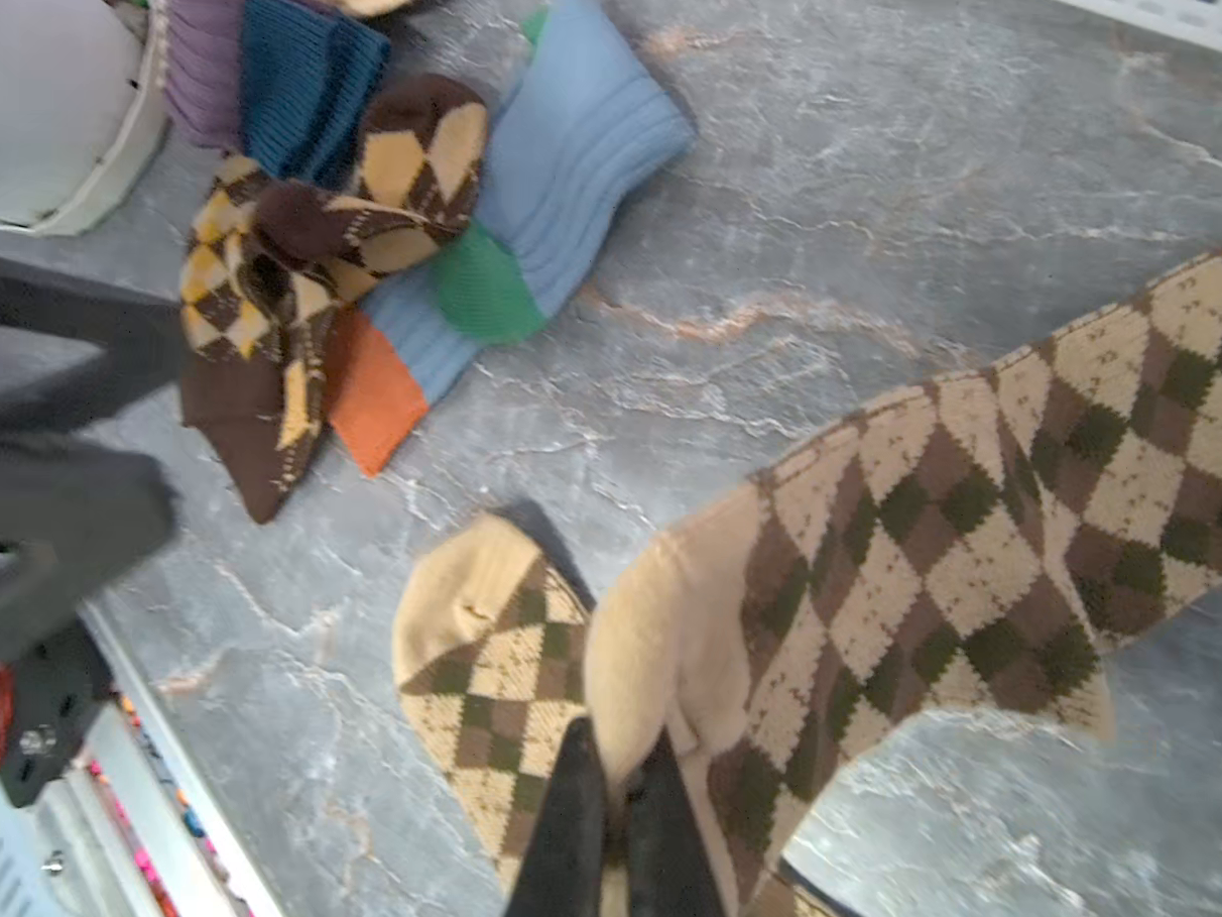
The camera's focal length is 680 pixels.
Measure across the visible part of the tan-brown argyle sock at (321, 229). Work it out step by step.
Actual span ~ 18.1 cm
Edge pixels: (193, 426), (422, 75)
Span in pixels = sqrt((422 - 193)**2 + (426 - 75)**2) = 419 px
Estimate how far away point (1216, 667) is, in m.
0.17
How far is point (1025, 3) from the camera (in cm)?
22.2
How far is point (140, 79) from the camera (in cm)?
36.8
